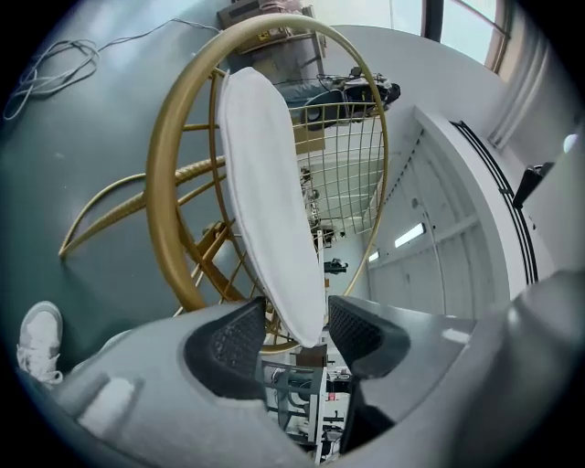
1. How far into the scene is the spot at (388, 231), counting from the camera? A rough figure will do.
13 feet
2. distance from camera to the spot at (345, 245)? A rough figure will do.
17 feet
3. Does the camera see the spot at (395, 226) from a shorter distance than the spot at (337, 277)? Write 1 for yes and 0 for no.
1
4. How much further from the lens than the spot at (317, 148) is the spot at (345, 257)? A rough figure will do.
9 feet
